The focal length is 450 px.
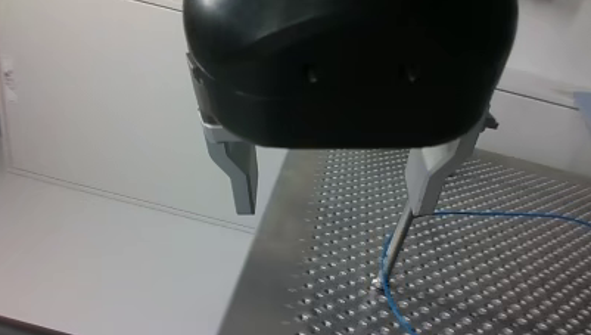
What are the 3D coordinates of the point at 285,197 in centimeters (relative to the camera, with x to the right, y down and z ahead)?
(-1.3, 3.6, 54.5)

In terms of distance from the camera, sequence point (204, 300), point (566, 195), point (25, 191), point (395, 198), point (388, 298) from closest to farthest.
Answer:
point (388, 298) < point (395, 198) < point (566, 195) < point (204, 300) < point (25, 191)

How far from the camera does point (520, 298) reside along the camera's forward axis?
0.46 metres

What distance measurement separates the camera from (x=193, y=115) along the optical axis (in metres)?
1.41

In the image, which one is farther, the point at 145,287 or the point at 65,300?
the point at 145,287

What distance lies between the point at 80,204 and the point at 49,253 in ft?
0.85

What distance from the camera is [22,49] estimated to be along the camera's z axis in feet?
4.60

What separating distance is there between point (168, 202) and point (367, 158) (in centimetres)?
105.3

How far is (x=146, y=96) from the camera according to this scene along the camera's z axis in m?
1.41

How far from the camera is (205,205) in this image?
5.122ft

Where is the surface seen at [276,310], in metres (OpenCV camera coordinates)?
(-0.016, 0.121, 0.376)

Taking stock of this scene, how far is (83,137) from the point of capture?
59.56 inches

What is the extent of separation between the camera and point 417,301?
42.4 centimetres

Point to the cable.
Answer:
(498, 214)

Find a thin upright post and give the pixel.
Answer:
(392, 250)

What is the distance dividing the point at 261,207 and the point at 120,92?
58.3 centimetres

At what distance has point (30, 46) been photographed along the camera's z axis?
139.5cm

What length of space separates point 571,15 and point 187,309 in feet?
4.51

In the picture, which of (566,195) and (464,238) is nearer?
(464,238)
